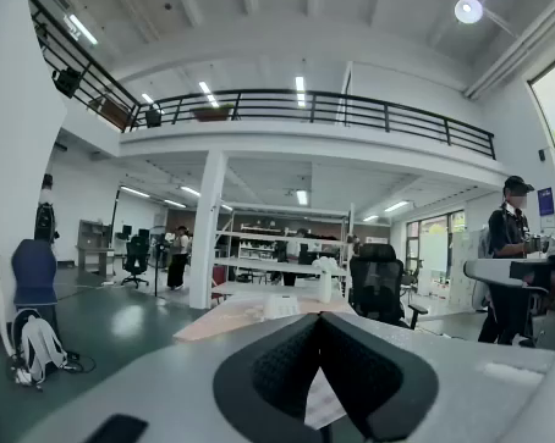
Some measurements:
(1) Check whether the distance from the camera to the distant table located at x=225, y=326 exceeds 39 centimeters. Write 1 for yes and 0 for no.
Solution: 1
